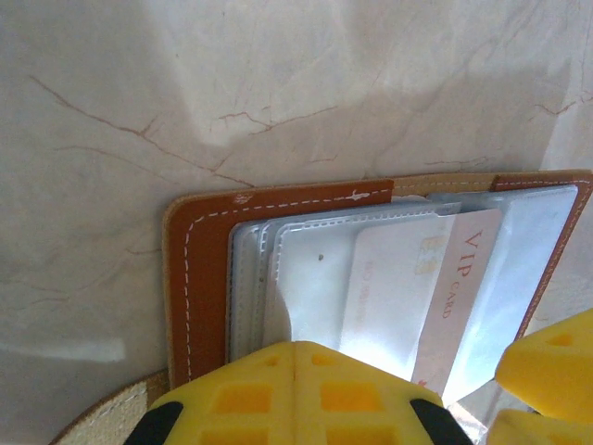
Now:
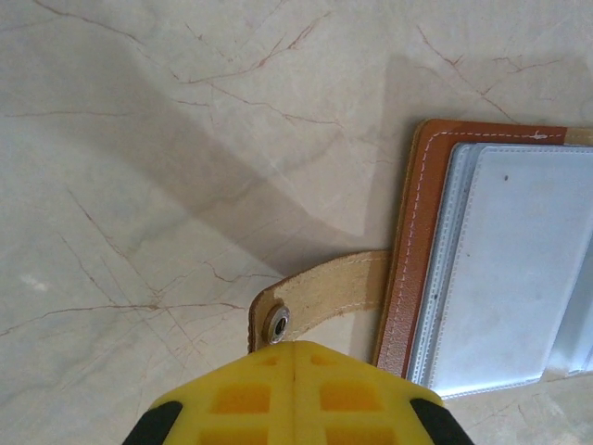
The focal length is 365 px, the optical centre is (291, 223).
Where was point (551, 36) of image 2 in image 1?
[311, 77]
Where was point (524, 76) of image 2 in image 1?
[281, 135]
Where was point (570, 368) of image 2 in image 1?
hidden
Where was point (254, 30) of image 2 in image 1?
out of view
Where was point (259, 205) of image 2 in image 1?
out of view
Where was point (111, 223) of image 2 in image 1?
out of view
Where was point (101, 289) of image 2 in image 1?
out of view
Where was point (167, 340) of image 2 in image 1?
out of view
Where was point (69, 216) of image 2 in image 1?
out of view
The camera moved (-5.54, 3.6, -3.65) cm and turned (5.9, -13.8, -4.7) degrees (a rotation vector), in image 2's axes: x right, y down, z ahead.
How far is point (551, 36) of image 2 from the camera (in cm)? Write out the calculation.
In image 1: (311, 77)
Lens distortion: small
Without the rotation = (311, 77) rotated by (-5.9, 13.8, 4.7) degrees = (411, 119)
Disparity in x = 411 - 551 = -140 px
Pixels from centre = 411 - 291 = 120 px
Depth = (focal length × move right - pixels from centre × move ahead) / disparity = (365 × (-5.54) - 120 × (-3.65)) / (-140) = (-2022.1 - (-438)) / (-140) = -1584.1 / (-140) = 11.3 cm
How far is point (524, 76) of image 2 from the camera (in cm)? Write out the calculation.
In image 1: (281, 135)
Lens distortion: small
Without the rotation = (281, 135) rotated by (-5.9, 13.8, 4.7) degrees = (375, 176)
Disparity in x = 375 - 524 = -149 px
Pixels from centre = 375 - 291 = 84 px
Depth = (focal length × move right - pixels from centre × move ahead) / disparity = (365 × (-5.54) - 84 × (-3.65)) / (-149) = (-2022.1 - (-306.6)) / (-149) = -1715.5 / (-149) = 11.5 cm
